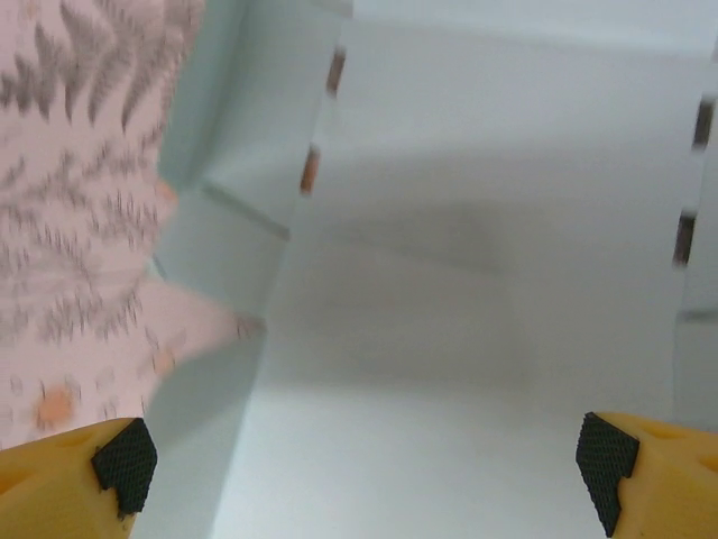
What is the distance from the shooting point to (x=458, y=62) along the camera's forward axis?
19.4cm

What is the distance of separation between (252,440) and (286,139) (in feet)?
0.41

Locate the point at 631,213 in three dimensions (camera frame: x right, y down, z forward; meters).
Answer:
(0.104, -0.021, 0.168)

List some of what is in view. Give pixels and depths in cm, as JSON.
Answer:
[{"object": "pale blue paper box", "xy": [482, 226], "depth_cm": 17.4}]

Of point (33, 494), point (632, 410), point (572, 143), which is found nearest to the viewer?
point (33, 494)

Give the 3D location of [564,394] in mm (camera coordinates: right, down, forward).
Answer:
(72, 44, 154)

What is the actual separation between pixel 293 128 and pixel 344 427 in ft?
0.42

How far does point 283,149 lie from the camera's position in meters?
0.19

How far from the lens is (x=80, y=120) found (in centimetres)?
21.2

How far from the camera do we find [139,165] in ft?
0.66

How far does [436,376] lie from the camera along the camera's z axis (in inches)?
6.35

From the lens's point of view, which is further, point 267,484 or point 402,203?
point 402,203

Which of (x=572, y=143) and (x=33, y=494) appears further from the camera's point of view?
(x=572, y=143)

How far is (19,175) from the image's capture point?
0.684ft

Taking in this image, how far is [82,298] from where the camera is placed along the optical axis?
0.615ft

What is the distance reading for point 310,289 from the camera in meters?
0.18

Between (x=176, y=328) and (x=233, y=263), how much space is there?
0.04 meters
